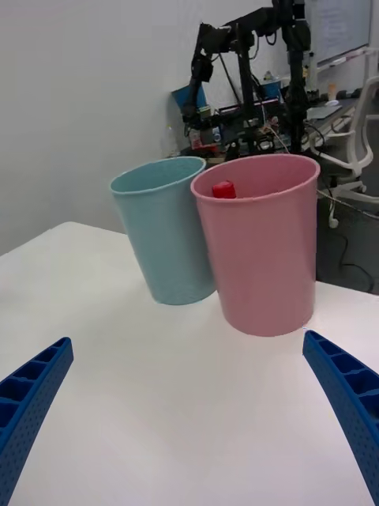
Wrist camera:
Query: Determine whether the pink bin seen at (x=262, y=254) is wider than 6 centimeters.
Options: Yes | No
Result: Yes
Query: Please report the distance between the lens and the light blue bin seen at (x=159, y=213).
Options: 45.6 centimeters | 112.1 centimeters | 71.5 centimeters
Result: 45.6 centimeters
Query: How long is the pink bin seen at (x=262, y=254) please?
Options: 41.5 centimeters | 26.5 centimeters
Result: 26.5 centimeters
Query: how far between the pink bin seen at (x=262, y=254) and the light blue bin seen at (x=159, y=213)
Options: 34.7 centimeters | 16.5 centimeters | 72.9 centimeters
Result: 16.5 centimeters
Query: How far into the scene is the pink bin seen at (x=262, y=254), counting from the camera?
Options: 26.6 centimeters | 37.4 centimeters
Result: 37.4 centimeters
